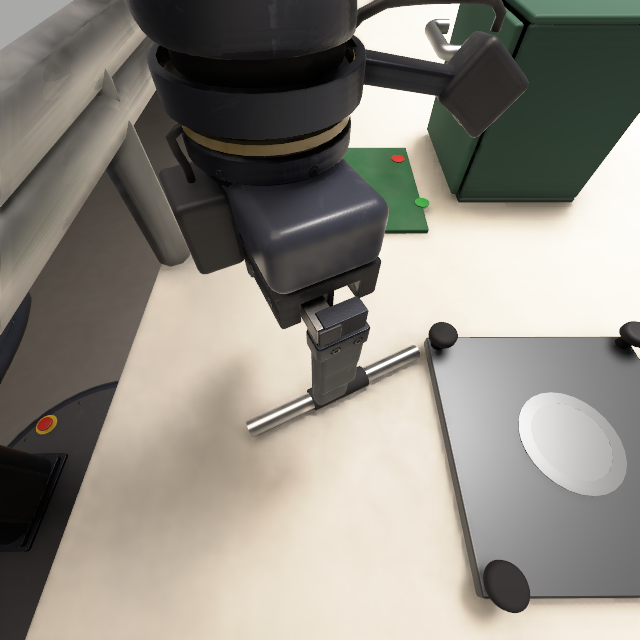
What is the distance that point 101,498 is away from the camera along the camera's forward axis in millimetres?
281

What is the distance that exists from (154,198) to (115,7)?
0.521 ft

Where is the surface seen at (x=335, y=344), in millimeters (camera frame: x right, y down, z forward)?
(6, 10, 134)

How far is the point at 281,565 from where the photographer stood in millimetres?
255

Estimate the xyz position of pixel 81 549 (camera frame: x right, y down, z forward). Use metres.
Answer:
(-0.192, 0.184, 0.260)

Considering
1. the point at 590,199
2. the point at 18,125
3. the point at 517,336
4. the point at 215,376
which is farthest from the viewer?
the point at 590,199

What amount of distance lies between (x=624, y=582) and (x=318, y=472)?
23.8cm

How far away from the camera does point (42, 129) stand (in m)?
0.205

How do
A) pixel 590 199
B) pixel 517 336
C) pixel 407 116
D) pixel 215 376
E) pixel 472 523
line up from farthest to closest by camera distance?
pixel 407 116 → pixel 590 199 → pixel 517 336 → pixel 215 376 → pixel 472 523

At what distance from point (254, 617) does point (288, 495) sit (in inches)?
3.22

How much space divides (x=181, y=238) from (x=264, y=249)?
1.190ft

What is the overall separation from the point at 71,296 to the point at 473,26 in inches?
61.88

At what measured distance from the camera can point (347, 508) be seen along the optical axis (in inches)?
10.89

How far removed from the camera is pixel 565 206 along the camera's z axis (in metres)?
0.502

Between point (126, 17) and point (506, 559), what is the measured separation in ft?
1.840

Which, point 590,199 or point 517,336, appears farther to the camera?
point 590,199

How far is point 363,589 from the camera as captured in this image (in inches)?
9.72

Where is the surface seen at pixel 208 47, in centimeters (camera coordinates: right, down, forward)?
(-2.7, -6.6, 7.9)

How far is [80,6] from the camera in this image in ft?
0.857

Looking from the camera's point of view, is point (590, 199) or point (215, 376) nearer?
point (215, 376)

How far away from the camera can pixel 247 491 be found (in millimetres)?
284

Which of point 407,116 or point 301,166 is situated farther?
point 407,116

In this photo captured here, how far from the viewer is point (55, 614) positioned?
239 mm
